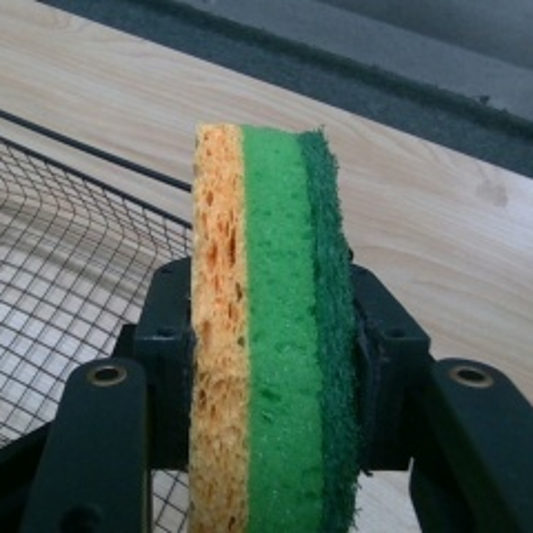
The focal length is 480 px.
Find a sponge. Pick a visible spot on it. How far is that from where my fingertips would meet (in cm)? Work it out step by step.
Where the fingertips would meet: pixel (255, 294), depth ≈ 11.2 cm
Sponge: pixel (274, 429), depth ≈ 7.1 cm
Ahead = object depth - fingertip depth = 7.1 - 11.2 = -4.1 cm
Right of the fingertips ≈ 0.0 cm
Down from the fingertips ≈ 1.8 cm
Distance = sqrt(ahead^2 + right^2 + down^2) = sqrt((-4.1)^2 + 0.0^2 + 1.8^2) = 4.5 cm
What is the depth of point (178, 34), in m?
1.393
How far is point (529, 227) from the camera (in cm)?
36.7
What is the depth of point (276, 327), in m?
0.076
